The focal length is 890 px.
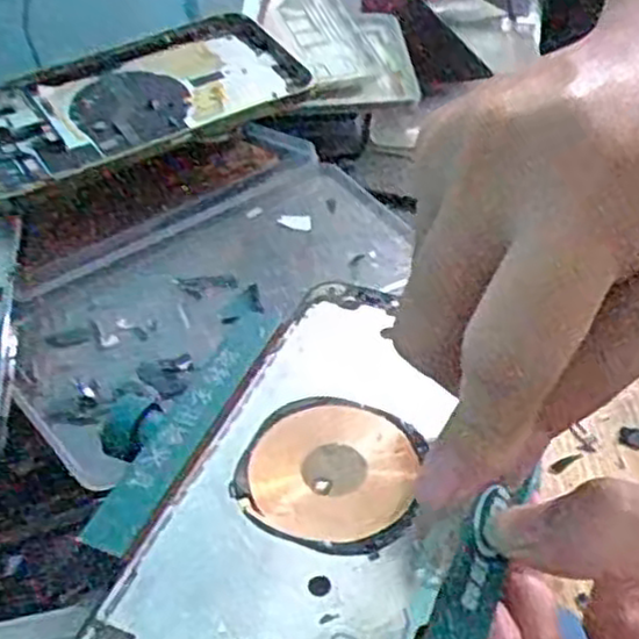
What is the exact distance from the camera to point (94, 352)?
1.104ft

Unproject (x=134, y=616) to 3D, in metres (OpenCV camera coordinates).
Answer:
(-0.045, 0.072, 0.218)

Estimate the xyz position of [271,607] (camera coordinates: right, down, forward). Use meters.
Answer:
(-0.012, 0.071, 0.220)

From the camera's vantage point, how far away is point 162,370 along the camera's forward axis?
327mm

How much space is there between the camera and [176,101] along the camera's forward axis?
1.349ft

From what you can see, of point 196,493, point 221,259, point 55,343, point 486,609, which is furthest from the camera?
point 221,259

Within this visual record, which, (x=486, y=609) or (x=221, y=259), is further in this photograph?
(x=221, y=259)

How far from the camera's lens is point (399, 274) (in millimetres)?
392

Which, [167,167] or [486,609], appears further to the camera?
[167,167]

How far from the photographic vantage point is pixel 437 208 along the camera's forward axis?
217 mm

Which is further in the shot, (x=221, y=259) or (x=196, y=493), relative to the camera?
(x=221, y=259)

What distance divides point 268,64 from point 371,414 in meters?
0.229

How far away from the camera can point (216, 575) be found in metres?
0.227

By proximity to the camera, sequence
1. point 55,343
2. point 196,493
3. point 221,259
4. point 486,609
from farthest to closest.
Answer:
point 221,259 → point 55,343 → point 196,493 → point 486,609

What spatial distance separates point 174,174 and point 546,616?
0.781 feet

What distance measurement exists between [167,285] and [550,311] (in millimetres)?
202

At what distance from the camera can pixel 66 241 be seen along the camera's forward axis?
14.18 inches

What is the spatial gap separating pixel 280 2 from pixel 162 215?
231 millimetres

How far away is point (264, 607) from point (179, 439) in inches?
2.33

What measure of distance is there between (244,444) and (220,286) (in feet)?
0.396

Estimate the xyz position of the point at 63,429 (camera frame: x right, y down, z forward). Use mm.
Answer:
(-86, 37, 305)

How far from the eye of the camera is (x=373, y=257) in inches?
15.68

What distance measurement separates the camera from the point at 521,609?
0.816ft
